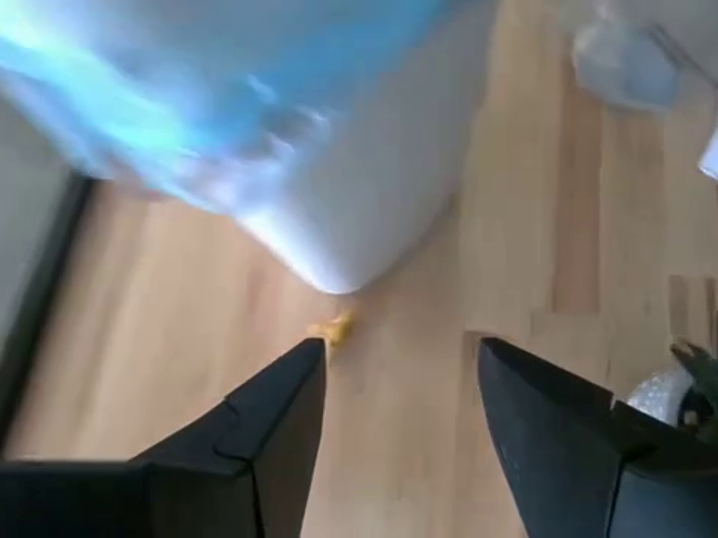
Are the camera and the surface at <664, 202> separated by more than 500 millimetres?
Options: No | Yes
No
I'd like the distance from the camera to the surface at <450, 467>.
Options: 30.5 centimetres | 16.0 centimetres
30.5 centimetres
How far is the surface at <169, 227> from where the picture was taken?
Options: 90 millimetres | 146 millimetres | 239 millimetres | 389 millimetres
389 millimetres
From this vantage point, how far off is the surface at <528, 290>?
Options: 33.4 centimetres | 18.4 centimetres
33.4 centimetres
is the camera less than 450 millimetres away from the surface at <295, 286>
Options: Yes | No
Yes
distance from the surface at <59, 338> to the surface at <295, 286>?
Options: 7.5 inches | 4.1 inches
7.5 inches
